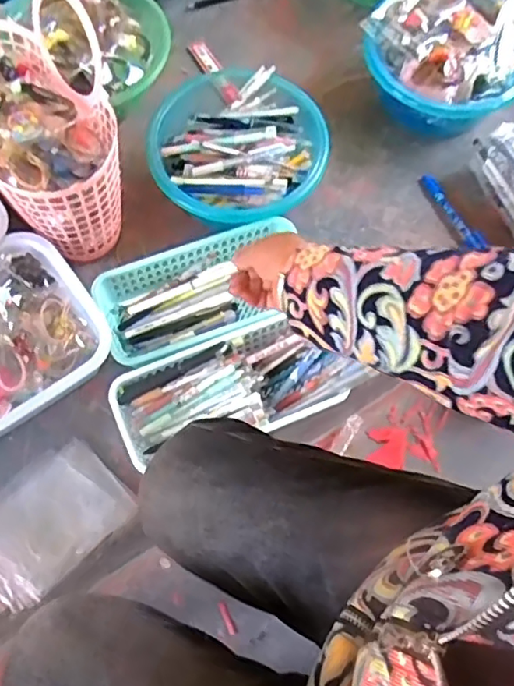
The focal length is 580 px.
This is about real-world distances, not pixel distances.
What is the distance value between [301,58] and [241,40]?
0.379 feet

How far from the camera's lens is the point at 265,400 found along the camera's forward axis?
70.4 cm

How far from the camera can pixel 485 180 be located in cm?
84.8

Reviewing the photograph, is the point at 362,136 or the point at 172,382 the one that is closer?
the point at 172,382

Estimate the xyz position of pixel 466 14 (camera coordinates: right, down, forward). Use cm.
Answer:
(27.9, -42.5, 89.8)

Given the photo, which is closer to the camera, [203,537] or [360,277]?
[203,537]

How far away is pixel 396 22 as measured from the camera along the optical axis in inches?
35.04

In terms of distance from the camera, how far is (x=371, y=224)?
0.81 meters

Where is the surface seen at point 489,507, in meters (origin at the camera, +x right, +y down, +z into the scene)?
(0.107, 0.078, 0.261)

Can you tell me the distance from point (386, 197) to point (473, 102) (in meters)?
0.16

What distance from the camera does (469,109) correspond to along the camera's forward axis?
858 mm

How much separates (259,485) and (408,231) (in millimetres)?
496

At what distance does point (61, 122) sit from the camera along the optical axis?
71.6cm

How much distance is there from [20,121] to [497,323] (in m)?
0.59

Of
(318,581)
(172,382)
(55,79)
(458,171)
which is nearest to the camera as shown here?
(318,581)

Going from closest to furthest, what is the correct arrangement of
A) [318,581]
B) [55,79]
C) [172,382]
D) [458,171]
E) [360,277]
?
1. [318,581]
2. [360,277]
3. [172,382]
4. [55,79]
5. [458,171]

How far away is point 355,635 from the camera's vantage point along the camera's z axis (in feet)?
1.04

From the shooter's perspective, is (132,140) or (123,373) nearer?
(123,373)

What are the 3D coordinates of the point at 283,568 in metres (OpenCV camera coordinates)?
(0.020, 0.172, 0.413)

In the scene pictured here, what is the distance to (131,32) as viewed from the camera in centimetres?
91.0

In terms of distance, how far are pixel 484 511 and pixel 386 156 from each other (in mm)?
706

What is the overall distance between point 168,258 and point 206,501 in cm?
41.1

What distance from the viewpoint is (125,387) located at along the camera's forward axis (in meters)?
0.67
